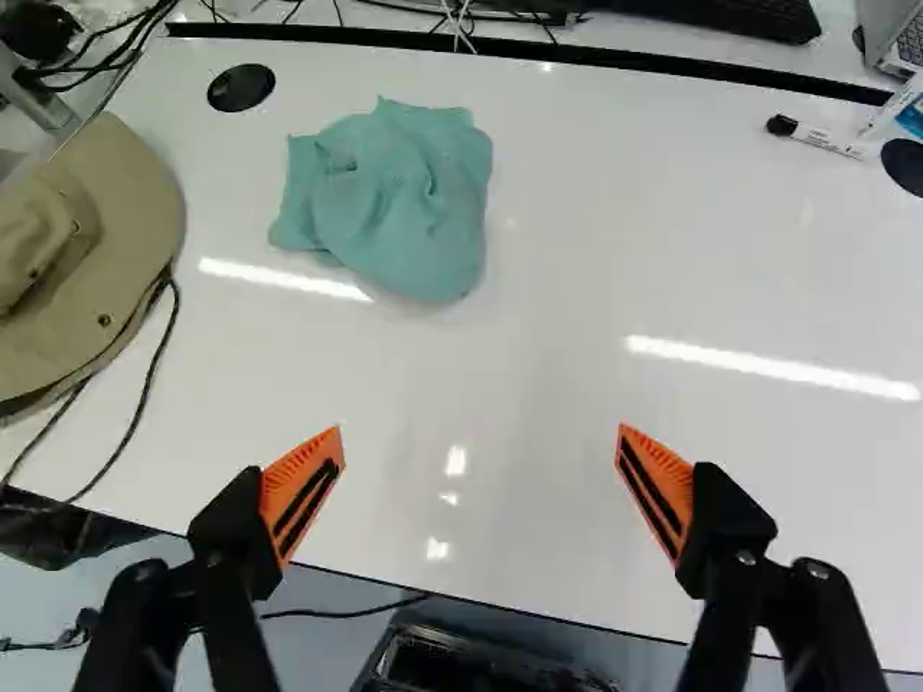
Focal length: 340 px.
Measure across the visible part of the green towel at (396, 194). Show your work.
Real size ≈ 21.7 cm
Edges: (289, 172), (484, 212)
Size in pixels = sqrt((484 - 289)^2 + (212 - 172)^2) = 199 px
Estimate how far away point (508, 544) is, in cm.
27.0
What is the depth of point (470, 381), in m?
0.310
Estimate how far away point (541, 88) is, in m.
0.419
